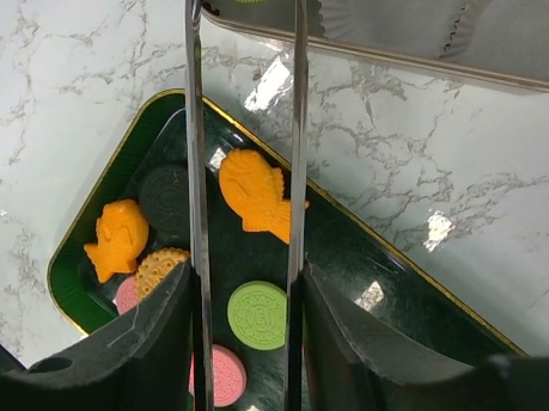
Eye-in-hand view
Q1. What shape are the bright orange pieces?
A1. Fish-shaped

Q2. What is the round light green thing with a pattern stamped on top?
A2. A sandwich cookie

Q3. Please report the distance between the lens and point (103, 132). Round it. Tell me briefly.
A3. Looks like 12 inches.

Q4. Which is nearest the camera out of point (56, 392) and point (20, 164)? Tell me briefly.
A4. Point (56, 392), it seems.

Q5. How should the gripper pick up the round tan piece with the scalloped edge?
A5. Grip it gently by its edges, since it looks like a cookie and could crumble.

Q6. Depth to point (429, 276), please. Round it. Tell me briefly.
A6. Depth: 10 inches.

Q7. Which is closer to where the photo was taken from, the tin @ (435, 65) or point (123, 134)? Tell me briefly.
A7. Should be the tin @ (435, 65).

